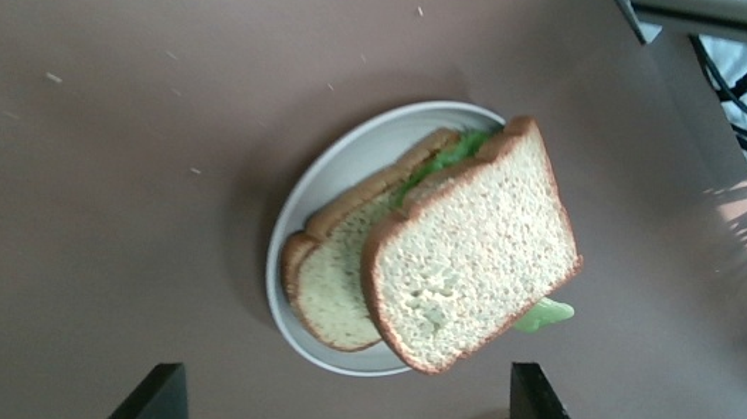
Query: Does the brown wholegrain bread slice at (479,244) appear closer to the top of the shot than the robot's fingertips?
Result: Yes.
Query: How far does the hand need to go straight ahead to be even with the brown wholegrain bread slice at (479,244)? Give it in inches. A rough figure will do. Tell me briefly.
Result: 6 in along the approach axis.
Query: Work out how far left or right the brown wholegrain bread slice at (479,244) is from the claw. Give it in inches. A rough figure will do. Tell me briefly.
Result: Just about 3 in to the right.
